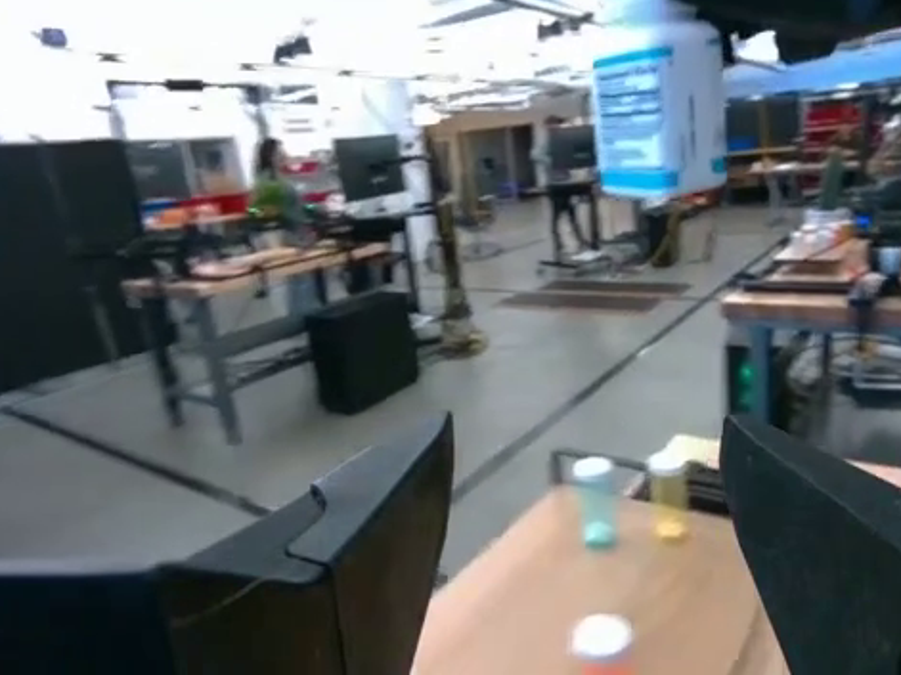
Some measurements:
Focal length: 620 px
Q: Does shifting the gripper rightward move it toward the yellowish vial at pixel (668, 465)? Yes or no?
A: Yes.
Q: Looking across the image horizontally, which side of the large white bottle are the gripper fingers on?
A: Left.
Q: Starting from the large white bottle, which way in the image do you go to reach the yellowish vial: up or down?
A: Down.
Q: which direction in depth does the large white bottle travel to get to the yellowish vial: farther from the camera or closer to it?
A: Farther.
